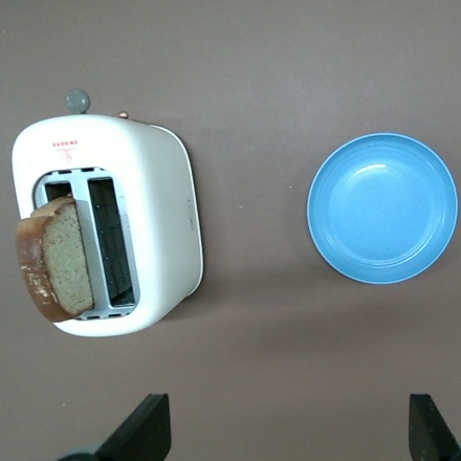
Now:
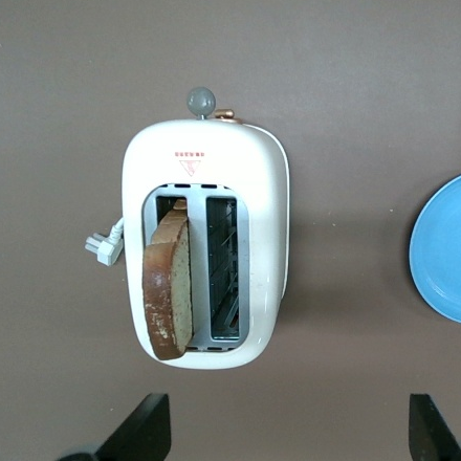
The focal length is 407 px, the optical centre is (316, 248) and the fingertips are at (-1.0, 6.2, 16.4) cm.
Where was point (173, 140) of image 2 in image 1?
[50, 133]
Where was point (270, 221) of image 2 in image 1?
[147, 194]
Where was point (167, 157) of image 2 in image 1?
[46, 148]
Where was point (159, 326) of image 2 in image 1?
[37, 285]
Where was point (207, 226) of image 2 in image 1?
[93, 206]
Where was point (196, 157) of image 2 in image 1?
[71, 145]
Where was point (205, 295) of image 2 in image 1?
[99, 267]
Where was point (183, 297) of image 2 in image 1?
[71, 266]
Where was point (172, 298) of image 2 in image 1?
[48, 261]
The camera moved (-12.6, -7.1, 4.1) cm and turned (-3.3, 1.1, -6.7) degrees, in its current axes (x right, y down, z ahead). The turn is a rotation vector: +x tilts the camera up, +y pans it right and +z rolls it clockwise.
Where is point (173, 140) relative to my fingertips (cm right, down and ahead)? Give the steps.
Match in image 1: (50, 133)
Lens distortion: small
Without the rotation = (50, 133) rotated by (3.3, -1.1, 6.7) degrees = (50, 74)
Shift in x = 50 - 173 = -123 px
Pixels from centre = 50 - 316 = -266 px
Depth = (focal length * move right - pixels from centre * move ahead) / shift = (407 * (-12.6) - (-266) * 4.1) / (-123) = (-5128.2 - (-1090.6)) / (-123) = -4037.6 / (-123) = 32.8 cm
Right of the camera = (x - centre x) * depth / focal length = (173 - 316) * 32.8 / 407 = -11.5 cm
Down from the camera = (y - centre y) * depth / focal length = (140 - 248) * 32.8 / 407 = -8.7 cm
From the fingertips = (right, down, depth) - fingertips = (-11.5, -8.7, 32.8) - (-1.0, 6.2, 16.4) = (-10.5, -14.9, 16.4) cm
Is that point where the fingertips would close? no
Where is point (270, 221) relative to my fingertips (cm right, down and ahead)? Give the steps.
Match in image 1: (147, 194)
Lens distortion: small
Without the rotation = (147, 194) rotated by (3.3, -1.1, 6.7) degrees = (145, 149)
Shift in x = 145 - 270 = -125 px
Pixels from centre = 145 - 316 = -171 px
Depth = (focal length * move right - pixels from centre * move ahead) / shift = (407 * (-12.6) - (-171) * 4.1) / (-125) = (-5128.2 - (-701.1)) / (-125) = -4427.1 / (-125) = 35.4 cm
Right of the camera = (x - centre x) * depth / focal length = (270 - 316) * 35.4 / 407 = -4.0 cm
Down from the camera = (y - centre y) * depth / focal length = (221 - 248) * 35.4 / 407 = -2.3 cm
From the fingertips = (right, down, depth) - fingertips = (-4.0, -2.3, 35.4) - (-1.0, 6.2, 16.4) = (-3.0, -8.5, 19.0) cm
Is that point where the fingertips would close? no
